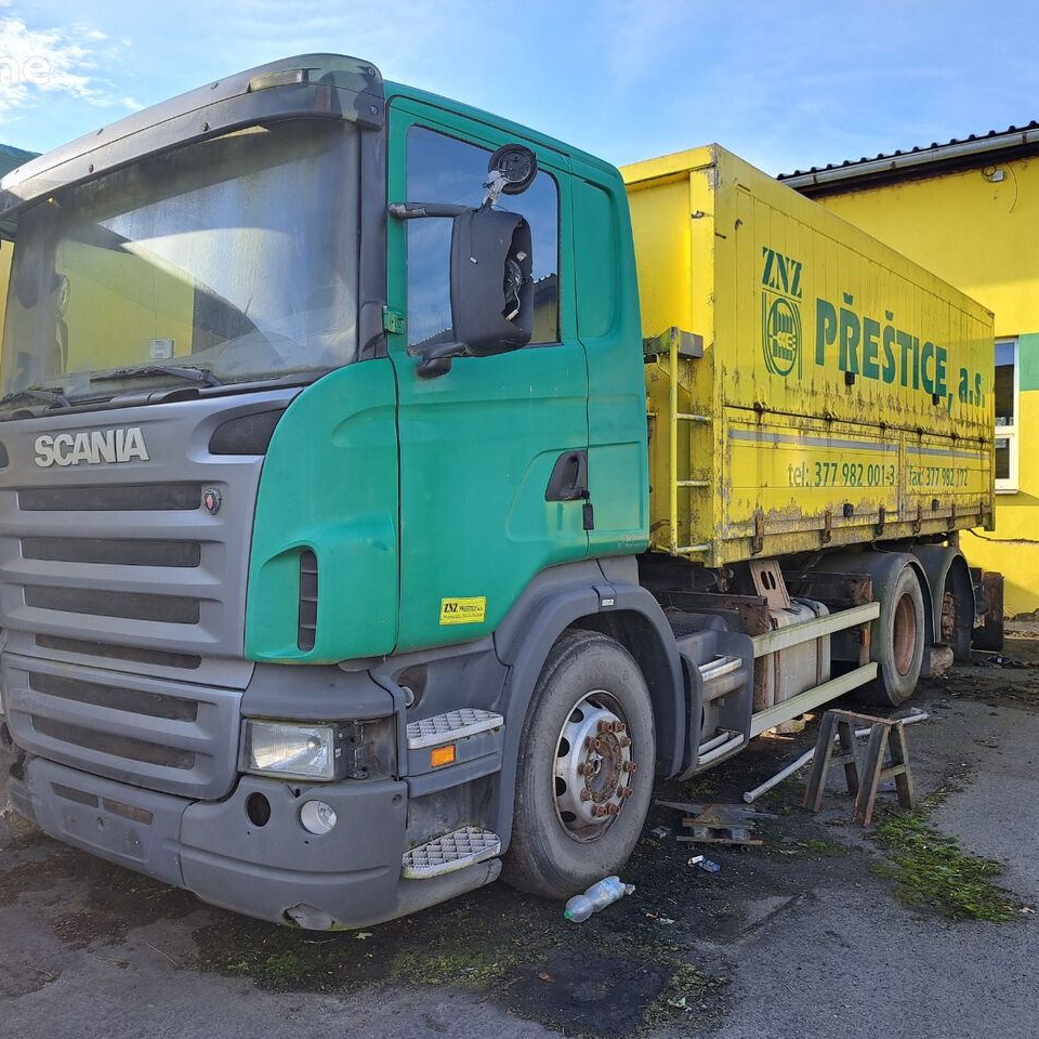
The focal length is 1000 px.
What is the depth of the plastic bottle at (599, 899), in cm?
375.0
